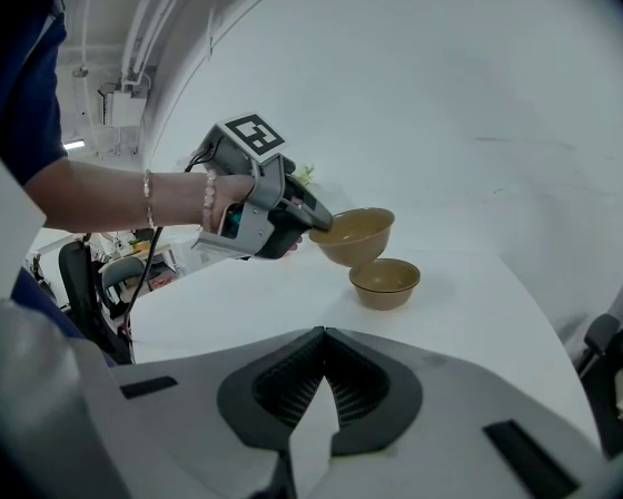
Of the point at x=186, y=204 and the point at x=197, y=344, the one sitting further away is the point at x=197, y=344.
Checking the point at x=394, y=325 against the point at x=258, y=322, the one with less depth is the point at x=394, y=325.
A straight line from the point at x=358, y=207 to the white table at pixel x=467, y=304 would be 15.4 inches long.
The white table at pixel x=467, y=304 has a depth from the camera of 8.1 inches.
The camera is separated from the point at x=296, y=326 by 9.9 inches.
